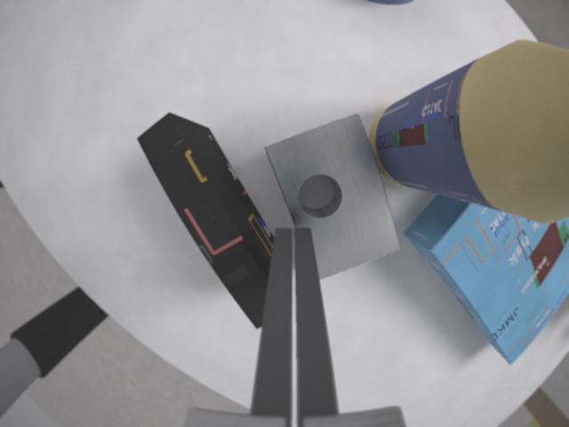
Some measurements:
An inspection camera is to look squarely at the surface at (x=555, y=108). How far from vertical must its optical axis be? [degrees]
64
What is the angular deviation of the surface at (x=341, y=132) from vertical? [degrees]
90
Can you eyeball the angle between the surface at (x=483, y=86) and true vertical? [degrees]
0
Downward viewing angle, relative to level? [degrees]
79
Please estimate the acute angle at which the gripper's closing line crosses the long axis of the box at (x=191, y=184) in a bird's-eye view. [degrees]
61
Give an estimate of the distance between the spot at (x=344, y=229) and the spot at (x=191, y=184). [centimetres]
9
